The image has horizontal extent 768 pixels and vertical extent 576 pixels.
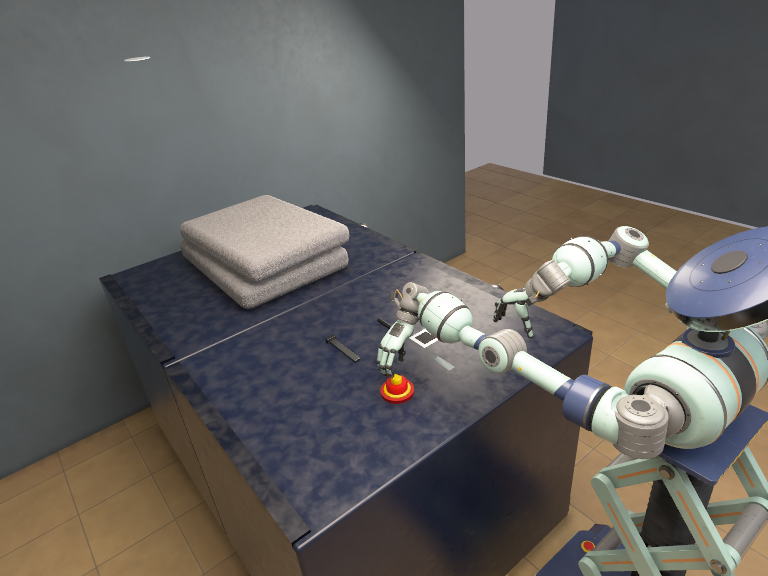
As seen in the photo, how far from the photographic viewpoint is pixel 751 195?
4178 mm

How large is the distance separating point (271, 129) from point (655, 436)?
243.8cm

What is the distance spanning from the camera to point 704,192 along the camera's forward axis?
14.586 feet

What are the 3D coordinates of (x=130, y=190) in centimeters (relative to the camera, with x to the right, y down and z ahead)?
(-120.4, -46.3, 252.8)

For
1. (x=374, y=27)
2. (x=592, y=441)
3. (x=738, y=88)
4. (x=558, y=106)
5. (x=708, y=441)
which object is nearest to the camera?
(x=708, y=441)

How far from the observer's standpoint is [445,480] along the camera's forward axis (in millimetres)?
1464

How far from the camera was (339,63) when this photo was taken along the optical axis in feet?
9.767

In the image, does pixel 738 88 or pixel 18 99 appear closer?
pixel 18 99

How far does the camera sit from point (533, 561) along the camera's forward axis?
204.9cm

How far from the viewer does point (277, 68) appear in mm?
2764

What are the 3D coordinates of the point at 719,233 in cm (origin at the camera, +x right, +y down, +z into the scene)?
(264.6, -43.0, 419.7)

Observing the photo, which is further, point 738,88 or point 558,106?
point 558,106

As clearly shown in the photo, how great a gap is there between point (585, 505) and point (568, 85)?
4.090 meters

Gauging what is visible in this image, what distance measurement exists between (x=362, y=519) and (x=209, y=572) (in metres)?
1.206

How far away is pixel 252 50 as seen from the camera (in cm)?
265.1

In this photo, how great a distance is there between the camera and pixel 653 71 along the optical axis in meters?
4.400

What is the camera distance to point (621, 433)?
3.470ft

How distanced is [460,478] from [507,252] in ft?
9.617

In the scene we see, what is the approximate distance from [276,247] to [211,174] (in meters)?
0.938

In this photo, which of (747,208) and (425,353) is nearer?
(425,353)

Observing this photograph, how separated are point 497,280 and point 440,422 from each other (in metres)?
2.531

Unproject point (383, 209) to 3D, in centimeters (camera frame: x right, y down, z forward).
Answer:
(-0.3, -52.6, 356.8)

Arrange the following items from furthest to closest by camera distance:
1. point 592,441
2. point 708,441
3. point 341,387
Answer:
1. point 592,441
2. point 341,387
3. point 708,441
